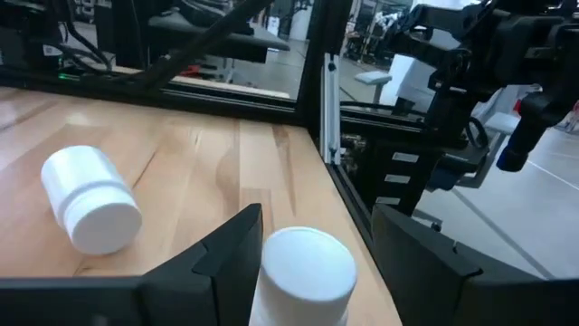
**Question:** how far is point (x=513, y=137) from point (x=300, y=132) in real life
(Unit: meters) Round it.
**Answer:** ~0.27 meters.

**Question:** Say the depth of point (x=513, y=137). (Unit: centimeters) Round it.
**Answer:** ~37 centimeters.

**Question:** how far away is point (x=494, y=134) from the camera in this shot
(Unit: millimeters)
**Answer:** ~1021 millimeters.

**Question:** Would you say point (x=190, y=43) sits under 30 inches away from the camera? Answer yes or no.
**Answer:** Yes.

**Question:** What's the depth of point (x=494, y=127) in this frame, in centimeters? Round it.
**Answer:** ~100 centimeters.

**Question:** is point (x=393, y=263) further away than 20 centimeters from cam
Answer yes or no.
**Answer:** No.

